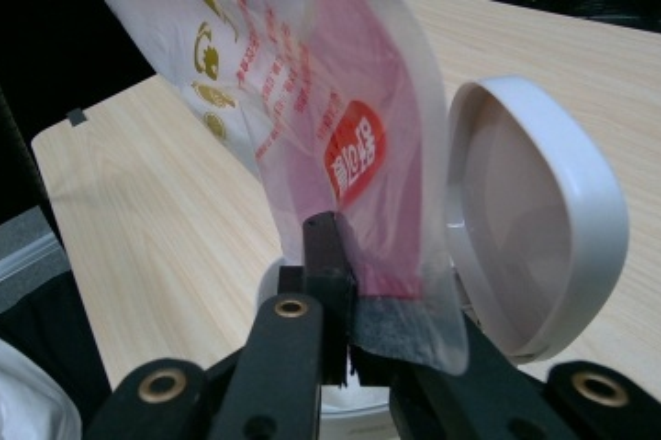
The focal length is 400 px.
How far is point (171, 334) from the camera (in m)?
0.29
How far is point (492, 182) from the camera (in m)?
0.13
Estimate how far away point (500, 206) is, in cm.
12.4
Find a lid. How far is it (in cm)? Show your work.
Location: (535, 206)
Opposite edges: (537, 87), (537, 358)
Apparent span = 358 - 87 = 271 px
Real span ≈ 7.2 cm
Distance from the camera = focal length × real span / apparent span = 400 × 7.2 / 271 = 10.6 cm
